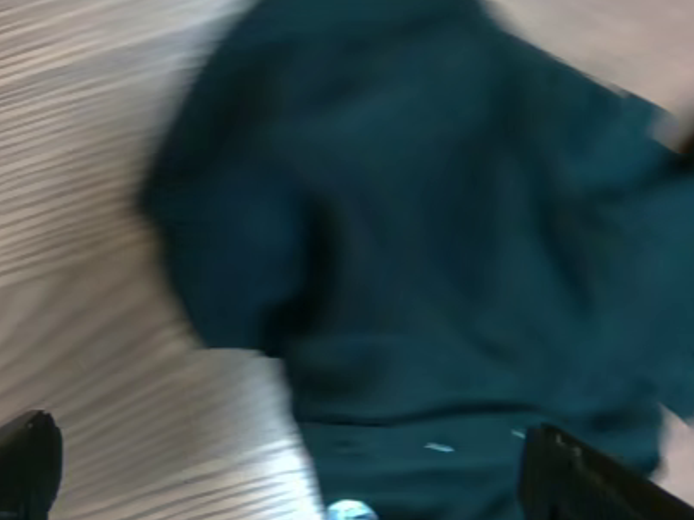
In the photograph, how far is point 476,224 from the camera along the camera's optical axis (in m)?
0.279

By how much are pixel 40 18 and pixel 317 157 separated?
0.468 ft

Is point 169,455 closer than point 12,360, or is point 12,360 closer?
point 12,360

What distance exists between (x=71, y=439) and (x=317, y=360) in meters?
0.134

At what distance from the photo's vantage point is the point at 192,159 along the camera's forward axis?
262 millimetres

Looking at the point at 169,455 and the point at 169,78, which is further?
the point at 169,455

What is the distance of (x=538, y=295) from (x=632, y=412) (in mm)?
96

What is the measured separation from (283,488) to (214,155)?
17.9 centimetres

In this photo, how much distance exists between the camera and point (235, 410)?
0.949 ft

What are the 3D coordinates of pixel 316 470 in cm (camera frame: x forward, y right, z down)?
(28.8, -1.7, 10.8)

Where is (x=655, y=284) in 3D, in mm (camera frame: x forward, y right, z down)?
(307, 160, 13)

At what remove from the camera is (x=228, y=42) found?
0.846ft

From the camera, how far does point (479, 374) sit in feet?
0.944

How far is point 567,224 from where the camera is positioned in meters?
0.289

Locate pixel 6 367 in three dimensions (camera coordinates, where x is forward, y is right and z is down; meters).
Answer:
(0.263, -0.169, 0.054)

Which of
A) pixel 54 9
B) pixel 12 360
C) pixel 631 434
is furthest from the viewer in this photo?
pixel 631 434

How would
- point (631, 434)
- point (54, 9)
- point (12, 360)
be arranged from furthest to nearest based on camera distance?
point (631, 434) > point (12, 360) > point (54, 9)

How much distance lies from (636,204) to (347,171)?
15.0 centimetres

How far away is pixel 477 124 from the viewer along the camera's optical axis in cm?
27.4

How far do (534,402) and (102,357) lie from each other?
0.223m

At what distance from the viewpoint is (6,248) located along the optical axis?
254 millimetres

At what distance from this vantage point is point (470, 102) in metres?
0.272

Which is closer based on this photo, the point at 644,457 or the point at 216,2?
the point at 216,2
